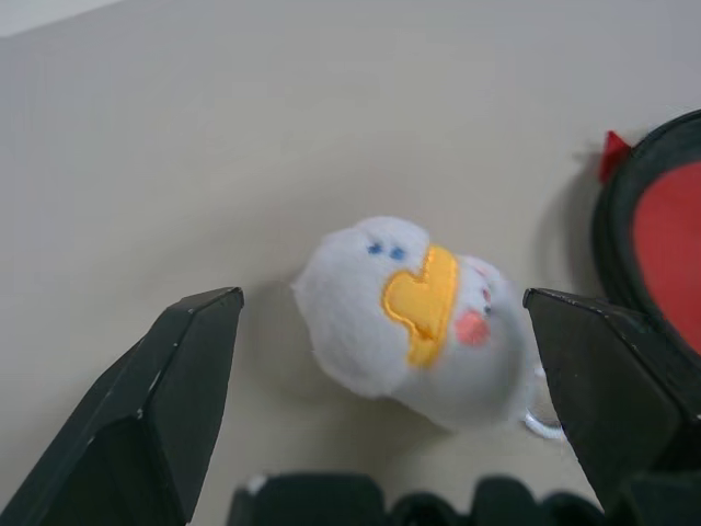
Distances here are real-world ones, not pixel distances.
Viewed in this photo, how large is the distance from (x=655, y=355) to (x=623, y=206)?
11.5 cm

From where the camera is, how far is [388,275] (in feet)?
0.367

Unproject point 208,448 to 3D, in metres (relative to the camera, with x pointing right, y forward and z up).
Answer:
(-0.026, 0.078, -0.033)

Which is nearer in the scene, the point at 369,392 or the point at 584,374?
the point at 584,374

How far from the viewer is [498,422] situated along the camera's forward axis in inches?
4.59

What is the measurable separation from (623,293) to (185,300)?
5.41 inches

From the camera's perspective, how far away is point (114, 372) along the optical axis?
0.065 m

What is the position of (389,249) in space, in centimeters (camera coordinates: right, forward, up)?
(1.1, 11.7, 0.5)

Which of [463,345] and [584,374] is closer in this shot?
[584,374]

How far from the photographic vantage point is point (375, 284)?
111mm

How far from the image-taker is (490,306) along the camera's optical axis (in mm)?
118

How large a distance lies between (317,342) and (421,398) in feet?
0.102

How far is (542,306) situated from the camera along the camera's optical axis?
0.324 feet

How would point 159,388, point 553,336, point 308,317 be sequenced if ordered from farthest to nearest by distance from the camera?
point 308,317 > point 553,336 > point 159,388

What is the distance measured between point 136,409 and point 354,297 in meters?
0.060

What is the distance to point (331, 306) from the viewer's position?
4.38 inches

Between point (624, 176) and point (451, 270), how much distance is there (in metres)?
0.099

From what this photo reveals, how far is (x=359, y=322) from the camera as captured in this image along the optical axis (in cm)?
10.8

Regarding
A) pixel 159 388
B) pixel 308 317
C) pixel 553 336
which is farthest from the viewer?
pixel 308 317

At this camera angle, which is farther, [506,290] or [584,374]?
[506,290]

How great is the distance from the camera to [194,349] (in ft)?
0.241

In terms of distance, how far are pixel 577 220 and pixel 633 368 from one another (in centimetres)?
12.5

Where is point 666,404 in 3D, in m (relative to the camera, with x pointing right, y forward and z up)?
(0.045, 0.060, -0.020)
